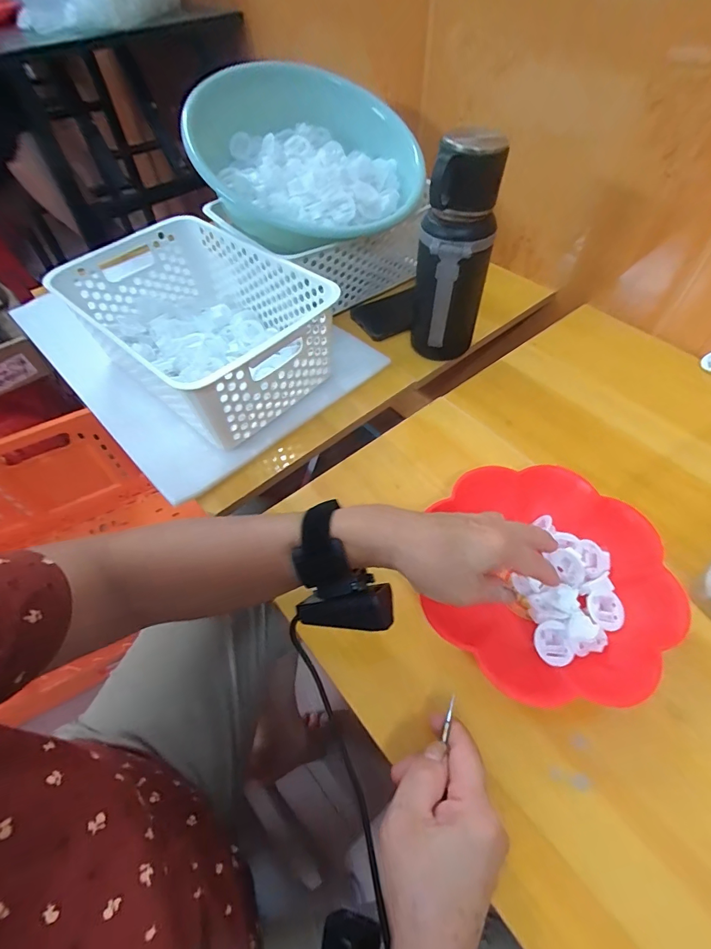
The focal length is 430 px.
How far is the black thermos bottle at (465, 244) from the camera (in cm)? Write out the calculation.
Endpoints: (474, 129), (438, 361)
True size ≈ 26.7 cm
Apparent size = √((474 − 438)² + (361 − 129)²) = 235 px
Depth = focal length × true size / apparent size = 430 × 26.7 / 235 = 48.9 cm
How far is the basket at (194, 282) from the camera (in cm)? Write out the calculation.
Endpoints: (124, 237), (310, 394)
True size ≈ 29.8 cm
Apparent size = √((310 − 124)² + (394 − 237)²) = 243 px
Depth = focal length × true size / apparent size = 430 × 29.8 / 243 = 52.7 cm
